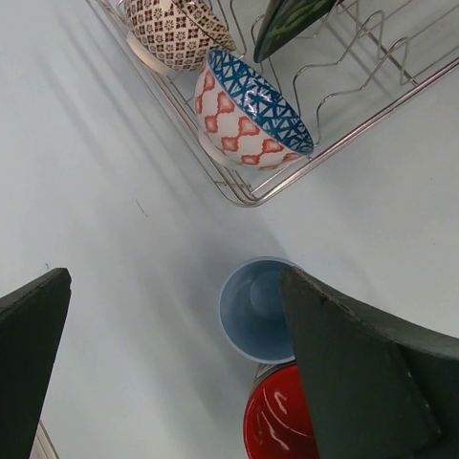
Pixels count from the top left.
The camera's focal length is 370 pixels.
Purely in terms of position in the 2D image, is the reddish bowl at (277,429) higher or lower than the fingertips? lower
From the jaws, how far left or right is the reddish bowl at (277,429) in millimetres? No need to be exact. 83 right
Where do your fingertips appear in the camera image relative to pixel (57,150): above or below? below
